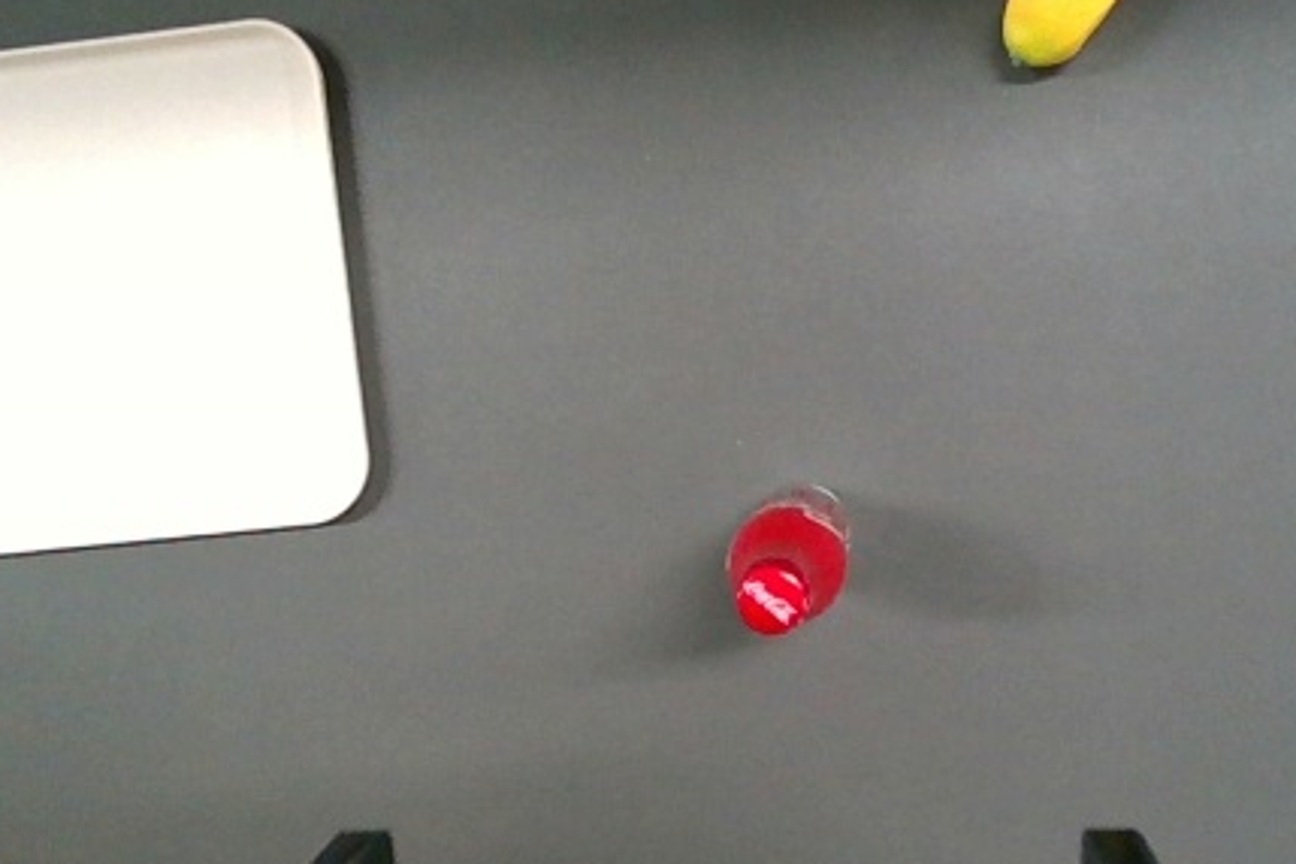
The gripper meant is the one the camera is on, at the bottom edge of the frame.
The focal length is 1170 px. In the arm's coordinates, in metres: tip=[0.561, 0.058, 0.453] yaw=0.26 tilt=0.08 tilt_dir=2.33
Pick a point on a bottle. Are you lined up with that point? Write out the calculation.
Bottle: pixel (786, 566)
Spot straight below the gripper: (814, 524)
Error right in the picture ≈ -0.010 m
Error up in the picture ≈ -0.010 m
Picture right, in the arm's axes = (cos(yaw), sin(yaw)) = (cos(0.26), sin(0.26)) = (0.966, 0.257)
Picture up, in the arm's axes = (-sin(yaw), cos(yaw)) = (-0.257, 0.966)
Move = error right · picture right + error up · picture up = -0.010 · (0.966, 0.257) + (-0.010) · (-0.257, 0.966) = (-0.007, -0.012) m
Goal = tip + move = (0.561, 0.058) + (-0.007, -0.012) = (0.554, 0.046) m
Distance to move = √((-0.007)² + (-0.012)²) = 0.014 m
Lined up (within 0.02 m)? 0.014 < 0.02, so yes
